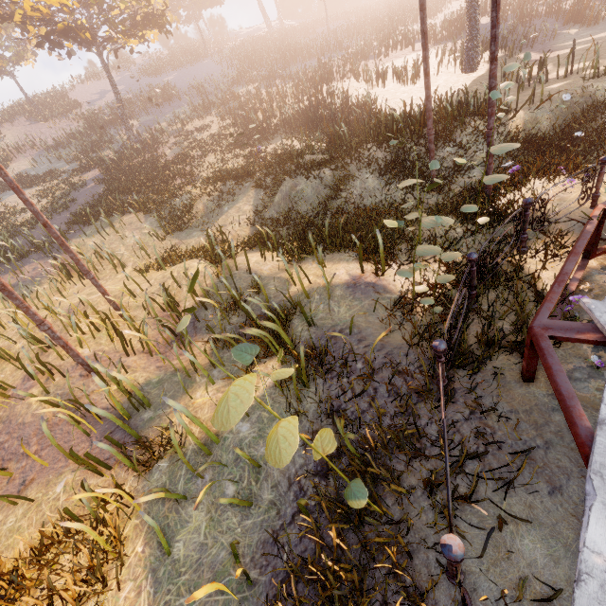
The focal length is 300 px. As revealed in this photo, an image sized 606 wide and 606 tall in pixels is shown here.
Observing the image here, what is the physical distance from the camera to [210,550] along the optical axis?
146 inches

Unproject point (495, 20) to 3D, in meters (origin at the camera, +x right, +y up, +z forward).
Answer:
(3.74, 5.48, 5.88)

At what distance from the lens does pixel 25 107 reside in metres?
38.7

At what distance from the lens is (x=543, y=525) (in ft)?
9.09

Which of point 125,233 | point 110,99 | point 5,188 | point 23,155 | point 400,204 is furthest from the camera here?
point 110,99

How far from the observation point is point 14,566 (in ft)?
13.3

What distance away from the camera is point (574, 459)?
3127 mm

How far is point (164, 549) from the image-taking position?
12.3 ft

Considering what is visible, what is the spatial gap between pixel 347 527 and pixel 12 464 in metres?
6.11

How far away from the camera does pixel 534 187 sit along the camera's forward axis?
727 cm

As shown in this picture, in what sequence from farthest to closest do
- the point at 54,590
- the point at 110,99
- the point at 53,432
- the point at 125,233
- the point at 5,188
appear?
the point at 110,99
the point at 5,188
the point at 125,233
the point at 53,432
the point at 54,590

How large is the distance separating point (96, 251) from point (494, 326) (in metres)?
14.8

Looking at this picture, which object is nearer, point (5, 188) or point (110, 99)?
point (5, 188)

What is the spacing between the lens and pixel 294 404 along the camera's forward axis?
4742 millimetres

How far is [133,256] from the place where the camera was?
13234mm

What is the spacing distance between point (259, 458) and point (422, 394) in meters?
2.46

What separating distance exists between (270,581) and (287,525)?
0.55m

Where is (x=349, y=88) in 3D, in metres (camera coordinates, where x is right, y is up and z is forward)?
(3.32, 15.21, 21.48)

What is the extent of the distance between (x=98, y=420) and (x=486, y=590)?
618 centimetres

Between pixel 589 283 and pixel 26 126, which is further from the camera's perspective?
pixel 26 126

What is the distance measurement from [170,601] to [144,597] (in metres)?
0.34

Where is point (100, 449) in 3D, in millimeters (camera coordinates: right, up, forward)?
(-3498, -2531, 5242)

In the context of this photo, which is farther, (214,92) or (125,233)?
(214,92)
